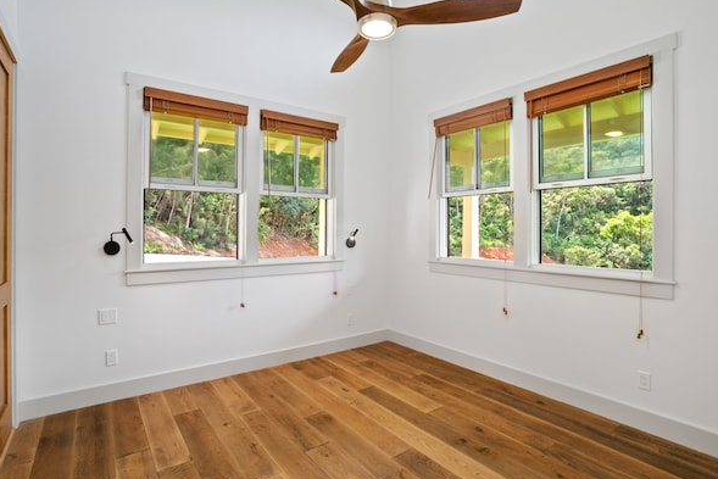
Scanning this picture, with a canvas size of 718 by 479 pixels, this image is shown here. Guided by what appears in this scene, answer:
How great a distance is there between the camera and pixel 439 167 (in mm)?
4049

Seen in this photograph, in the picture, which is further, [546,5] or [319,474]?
[546,5]

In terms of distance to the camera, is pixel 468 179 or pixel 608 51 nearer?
pixel 608 51

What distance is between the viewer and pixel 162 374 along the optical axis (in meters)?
3.26

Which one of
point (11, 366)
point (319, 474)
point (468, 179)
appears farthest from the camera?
point (468, 179)

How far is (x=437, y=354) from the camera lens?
13.2ft

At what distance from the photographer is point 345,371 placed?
12.1ft

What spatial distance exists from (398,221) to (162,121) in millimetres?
2459

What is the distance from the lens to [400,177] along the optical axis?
4493mm

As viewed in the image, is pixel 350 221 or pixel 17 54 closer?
pixel 17 54

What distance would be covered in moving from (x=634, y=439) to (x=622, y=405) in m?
0.24

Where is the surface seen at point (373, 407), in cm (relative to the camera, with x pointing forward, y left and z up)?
(293, -11, -122)

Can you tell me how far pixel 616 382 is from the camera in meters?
2.69

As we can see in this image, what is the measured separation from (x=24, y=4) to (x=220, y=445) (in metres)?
3.11

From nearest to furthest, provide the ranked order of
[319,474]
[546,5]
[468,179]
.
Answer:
1. [319,474]
2. [546,5]
3. [468,179]

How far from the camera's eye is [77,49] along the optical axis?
2930mm

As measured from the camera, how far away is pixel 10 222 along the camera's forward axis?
8.46ft

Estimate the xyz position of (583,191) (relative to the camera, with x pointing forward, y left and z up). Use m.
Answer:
(2.99, -1.66, 0.35)

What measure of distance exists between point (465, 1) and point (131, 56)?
247 centimetres

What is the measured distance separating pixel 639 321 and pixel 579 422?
773mm

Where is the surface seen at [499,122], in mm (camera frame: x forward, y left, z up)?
(3474, -1196, 995)

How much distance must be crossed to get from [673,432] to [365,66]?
4067 mm

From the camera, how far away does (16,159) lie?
2.70 meters
